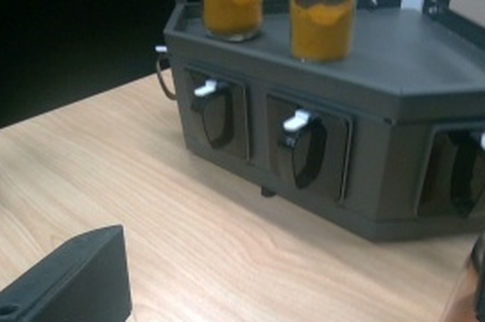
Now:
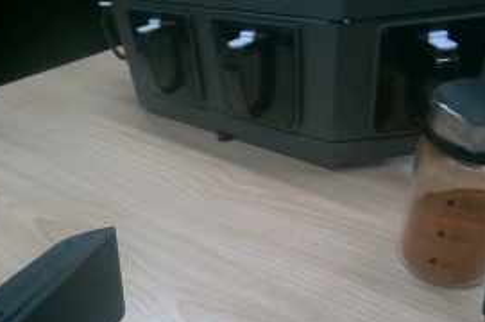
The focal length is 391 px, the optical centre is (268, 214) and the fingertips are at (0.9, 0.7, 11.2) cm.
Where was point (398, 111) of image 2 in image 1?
[443, 198]
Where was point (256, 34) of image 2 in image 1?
[311, 117]
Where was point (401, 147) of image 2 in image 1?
[443, 228]
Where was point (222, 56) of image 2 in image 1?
[275, 127]
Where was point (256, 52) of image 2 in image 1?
[308, 131]
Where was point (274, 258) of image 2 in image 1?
out of view
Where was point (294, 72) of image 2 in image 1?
[344, 155]
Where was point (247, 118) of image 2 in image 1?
[294, 187]
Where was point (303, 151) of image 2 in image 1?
[345, 220]
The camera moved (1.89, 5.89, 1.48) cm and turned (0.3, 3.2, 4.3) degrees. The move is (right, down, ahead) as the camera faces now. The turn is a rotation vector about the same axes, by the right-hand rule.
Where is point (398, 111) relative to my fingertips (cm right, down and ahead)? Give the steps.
Same point in image 1: (443, 198)
Lens distortion: small
With the camera's turn undone = (443, 198) rotated by (-0.3, -3.2, -4.3) degrees = (416, 188)
Shift in y = 188 - 111 = 77 px
Pixels from centre = 188 - 214 = -26 px
Depth = (focal length * move down - pixels from centre * move ahead) / shift = (391 * 5.89 - (-26) * 1.48) / 77 = (2302.99 - (-38.48)) / 77 = 2341.47 / 77 = 30.4 cm
Right of the camera = (x - centre x) * depth / focal length = (398 - 268) * 30.4 / 391 = 10.1 cm
Down from the camera = (y - centre y) * depth / focal length = (111 - 214) * 30.4 / 391 = -8.0 cm
Offset = (right, down, depth) - fingertips = (10.1, -8.0, 30.4) - (0.9, 0.7, 11.2) = (9.2, -8.7, 19.2) cm
Between the fingers? no
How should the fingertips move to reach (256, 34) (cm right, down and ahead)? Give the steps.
Same point in image 1: (311, 117)
Lens distortion: small
With the camera's turn undone = (311, 117) rotated by (-0.3, -3.2, -4.3) degrees = (282, 117)
Shift in y = 117 - 34 = 83 px
Pixels from centre = 117 - 214 = -97 px
Depth = (focal length * move down - pixels from centre * move ahead) / shift = (391 * 5.89 - (-97) * 1.48) / 83 = (2302.99 - (-143.56)) / 83 = 2446.55 / 83 = 29.5 cm
Right of the camera = (x - centre x) * depth / focal length = (256 - 268) * 29.5 / 391 = -0.9 cm
Down from the camera = (y - centre y) * depth / focal length = (34 - 214) * 29.5 / 391 = -13.6 cm
Offset = (right, down, depth) - fingertips = (-0.9, -13.6, 29.5) - (0.9, 0.7, 11.2) = (-1.8, -14.3, 18.3) cm
Between the fingers? no
